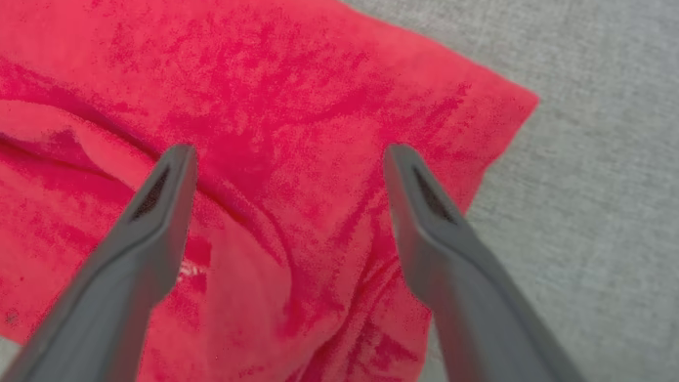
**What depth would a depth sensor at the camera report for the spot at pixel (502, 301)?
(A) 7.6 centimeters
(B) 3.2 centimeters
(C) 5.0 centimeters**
(A)

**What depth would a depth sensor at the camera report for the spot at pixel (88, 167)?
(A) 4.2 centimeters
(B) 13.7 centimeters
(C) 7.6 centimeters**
(B)

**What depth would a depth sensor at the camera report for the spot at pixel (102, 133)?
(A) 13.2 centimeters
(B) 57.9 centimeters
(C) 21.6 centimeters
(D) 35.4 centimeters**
(A)

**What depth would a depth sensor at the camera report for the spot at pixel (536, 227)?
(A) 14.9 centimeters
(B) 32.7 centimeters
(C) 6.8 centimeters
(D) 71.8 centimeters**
(A)

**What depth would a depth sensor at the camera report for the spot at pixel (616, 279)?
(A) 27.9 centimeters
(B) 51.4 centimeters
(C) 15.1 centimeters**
(C)

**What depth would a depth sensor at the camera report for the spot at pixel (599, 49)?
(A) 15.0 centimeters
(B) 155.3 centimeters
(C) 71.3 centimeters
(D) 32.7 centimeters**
(A)

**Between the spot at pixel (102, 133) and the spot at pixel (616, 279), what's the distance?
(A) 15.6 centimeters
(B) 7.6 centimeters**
(A)

